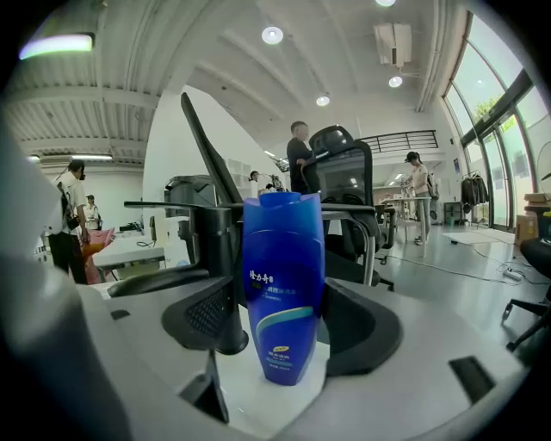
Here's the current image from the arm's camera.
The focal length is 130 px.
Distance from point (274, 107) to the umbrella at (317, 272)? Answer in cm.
Not visible.
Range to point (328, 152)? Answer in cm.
About 68.6 centimeters.
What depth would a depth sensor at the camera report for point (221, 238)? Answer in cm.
About 11.8 centimeters.
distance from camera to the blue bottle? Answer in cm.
About 7.1 centimeters.
